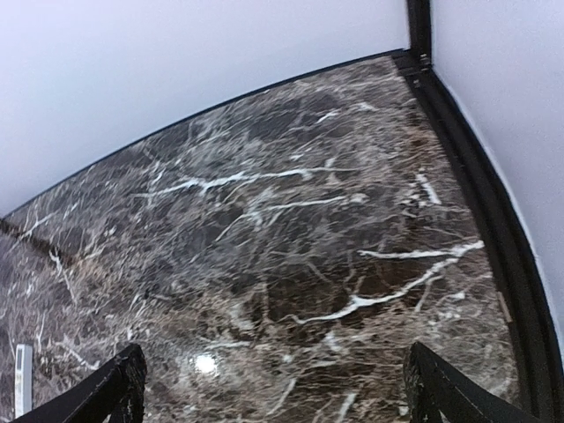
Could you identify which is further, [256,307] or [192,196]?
[192,196]

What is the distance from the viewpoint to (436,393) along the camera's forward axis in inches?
2.74

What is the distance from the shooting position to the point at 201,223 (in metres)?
0.35

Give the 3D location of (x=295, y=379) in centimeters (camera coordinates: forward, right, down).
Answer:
(23.4, 1.9, 14.5)

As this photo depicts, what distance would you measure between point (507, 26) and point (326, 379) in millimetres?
350

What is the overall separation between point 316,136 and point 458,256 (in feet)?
0.68

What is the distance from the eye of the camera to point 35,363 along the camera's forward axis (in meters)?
0.36

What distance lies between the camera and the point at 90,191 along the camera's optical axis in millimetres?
489

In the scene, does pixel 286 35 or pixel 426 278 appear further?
pixel 286 35

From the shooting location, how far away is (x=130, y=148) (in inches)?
19.50

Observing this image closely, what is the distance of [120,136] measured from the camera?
505 millimetres

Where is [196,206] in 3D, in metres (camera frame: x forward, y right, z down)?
(0.367, -0.097, -0.007)

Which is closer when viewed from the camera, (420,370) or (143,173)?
(420,370)

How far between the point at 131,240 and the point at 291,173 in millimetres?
236

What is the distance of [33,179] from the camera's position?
56.7 cm

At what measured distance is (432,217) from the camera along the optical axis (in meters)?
0.26

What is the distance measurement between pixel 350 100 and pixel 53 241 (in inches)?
22.44
